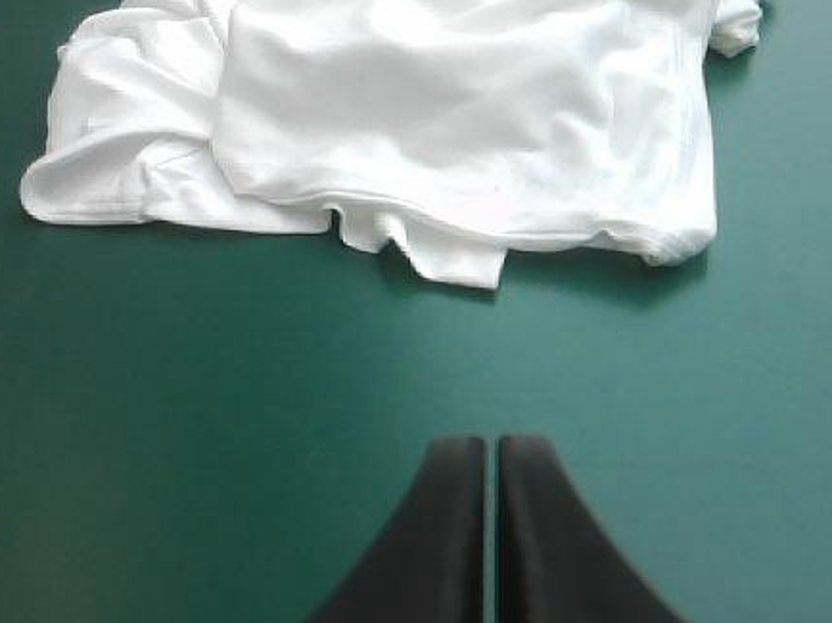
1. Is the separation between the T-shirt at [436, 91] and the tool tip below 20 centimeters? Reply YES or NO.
NO
